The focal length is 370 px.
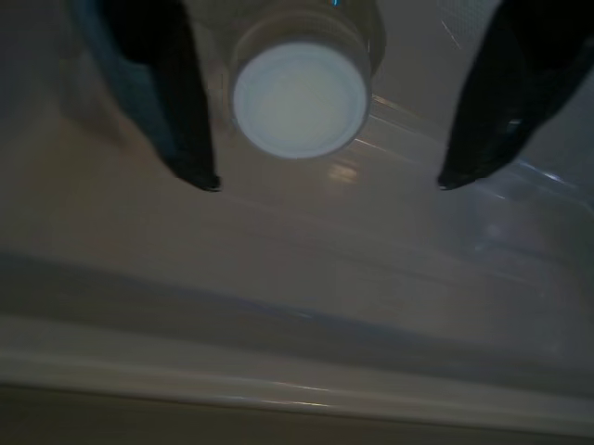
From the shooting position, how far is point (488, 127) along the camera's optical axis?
0.081m

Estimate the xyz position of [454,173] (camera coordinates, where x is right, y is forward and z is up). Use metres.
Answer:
(0.042, 0.099, 0.015)

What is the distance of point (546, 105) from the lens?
0.232ft

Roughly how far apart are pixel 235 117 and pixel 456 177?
60 mm

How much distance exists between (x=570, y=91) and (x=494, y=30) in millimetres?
19

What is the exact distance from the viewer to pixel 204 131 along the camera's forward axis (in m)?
0.093

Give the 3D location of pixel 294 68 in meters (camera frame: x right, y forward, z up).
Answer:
(0.000, 0.079, 0.034)

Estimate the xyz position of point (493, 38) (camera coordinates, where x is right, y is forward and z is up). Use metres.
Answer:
(0.040, 0.074, 0.039)

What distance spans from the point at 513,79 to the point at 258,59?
0.051 metres

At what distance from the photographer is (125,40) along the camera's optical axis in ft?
0.204

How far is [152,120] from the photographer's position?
0.074 meters

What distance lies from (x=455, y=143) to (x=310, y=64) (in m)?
0.044

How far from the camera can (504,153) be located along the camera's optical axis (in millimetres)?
84

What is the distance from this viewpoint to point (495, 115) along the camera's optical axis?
3.08 inches

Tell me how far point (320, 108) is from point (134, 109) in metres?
0.040

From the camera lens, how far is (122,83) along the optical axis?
67 mm

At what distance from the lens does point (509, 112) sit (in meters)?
0.075
